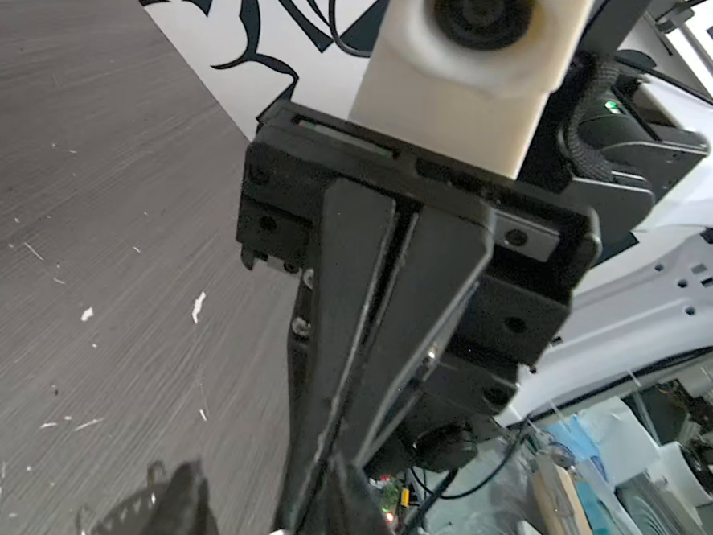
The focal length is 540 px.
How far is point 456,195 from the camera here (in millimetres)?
155

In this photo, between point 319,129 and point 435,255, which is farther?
point 319,129

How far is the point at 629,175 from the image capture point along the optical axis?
10.13 inches

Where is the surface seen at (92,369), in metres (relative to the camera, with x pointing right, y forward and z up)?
(-0.181, 0.354, -0.065)

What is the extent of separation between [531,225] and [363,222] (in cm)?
5.0

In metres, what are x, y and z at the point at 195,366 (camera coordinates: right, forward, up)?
(-0.132, 0.434, -0.073)

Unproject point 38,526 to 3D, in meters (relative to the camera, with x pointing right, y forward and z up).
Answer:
(-0.173, 0.287, -0.131)

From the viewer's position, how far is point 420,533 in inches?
22.29

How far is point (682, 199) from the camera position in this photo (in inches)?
11.43

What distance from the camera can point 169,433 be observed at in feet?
1.262

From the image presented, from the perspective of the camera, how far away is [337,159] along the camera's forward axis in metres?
0.152

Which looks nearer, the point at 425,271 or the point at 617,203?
the point at 425,271

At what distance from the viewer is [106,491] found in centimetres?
32.7

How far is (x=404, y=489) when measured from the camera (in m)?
0.573

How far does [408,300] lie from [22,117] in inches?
16.10

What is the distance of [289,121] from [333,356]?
0.070m

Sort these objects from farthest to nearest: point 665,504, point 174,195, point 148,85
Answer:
point 665,504 → point 148,85 → point 174,195

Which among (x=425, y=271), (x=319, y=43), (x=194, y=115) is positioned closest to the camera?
(x=425, y=271)

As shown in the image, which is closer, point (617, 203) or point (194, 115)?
point (617, 203)

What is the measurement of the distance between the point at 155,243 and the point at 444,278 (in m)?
0.380

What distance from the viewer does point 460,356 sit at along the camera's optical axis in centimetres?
18.1

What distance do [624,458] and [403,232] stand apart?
0.888 metres
